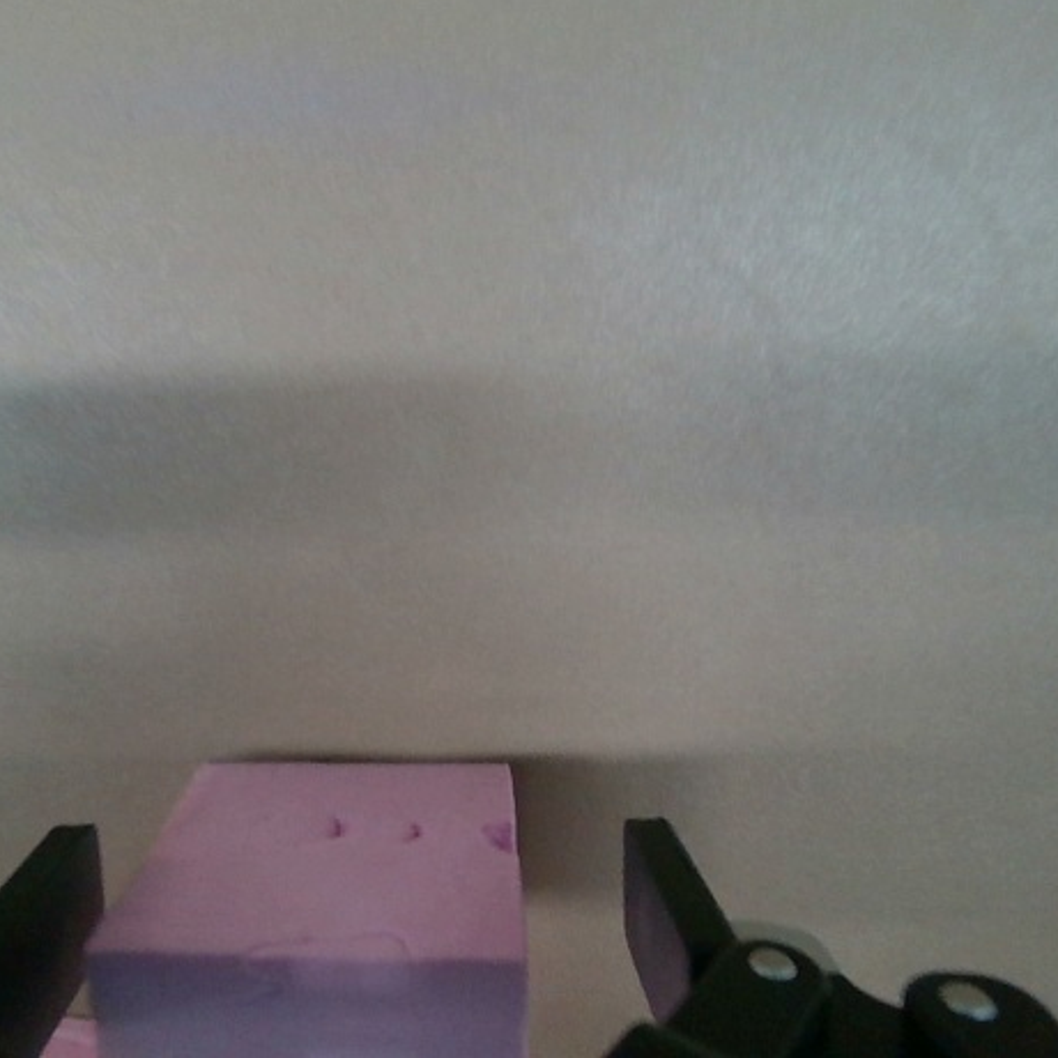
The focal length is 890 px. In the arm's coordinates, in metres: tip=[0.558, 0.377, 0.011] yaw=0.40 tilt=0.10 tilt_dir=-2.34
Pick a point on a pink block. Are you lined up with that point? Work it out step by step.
Pink block: at (316, 921)
Going straight down, the gripper lands at: (365, 833)
Error right in the picture ≈ -0.002 m
Error up in the picture ≈ 0.005 m (as if seen from straight overhead; perspective puts the point's pixel below the landing spot)
Picture right, in the arm's axes = (cos(yaw), sin(yaw)) = (cos(0.40), sin(0.40)) = (0.921, 0.389)
Picture up, in the arm's axes = (-sin(yaw), cos(yaw)) = (-0.389, 0.921)
Move = error right × picture right + error up × picture up = -0.002 × (0.921, 0.389) + 0.005 × (-0.389, 0.921) = (-0.004, 0.004) m
Target = tip + move = (0.558, 0.377) + (-0.004, 0.004) = (0.554, 0.381) m
Distance to move = √((-0.004)² + 0.004²) = 0.006 m
Lined up (within 0.02 m)? 0.006 < 0.02, so yes
